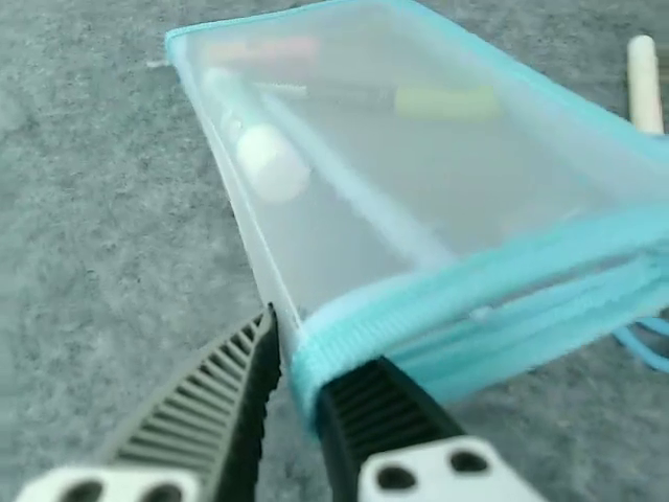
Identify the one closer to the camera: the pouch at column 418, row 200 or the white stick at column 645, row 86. The pouch
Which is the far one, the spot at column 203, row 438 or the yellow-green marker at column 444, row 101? The yellow-green marker at column 444, row 101
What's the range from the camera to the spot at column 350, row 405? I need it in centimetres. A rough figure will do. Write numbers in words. Nine centimetres
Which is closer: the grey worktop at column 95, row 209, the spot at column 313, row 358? The spot at column 313, row 358
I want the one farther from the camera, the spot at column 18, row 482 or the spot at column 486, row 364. The spot at column 18, row 482
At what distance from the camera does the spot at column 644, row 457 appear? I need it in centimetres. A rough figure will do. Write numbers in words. Fifteen centimetres
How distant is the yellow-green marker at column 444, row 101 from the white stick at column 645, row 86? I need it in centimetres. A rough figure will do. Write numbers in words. Nine centimetres
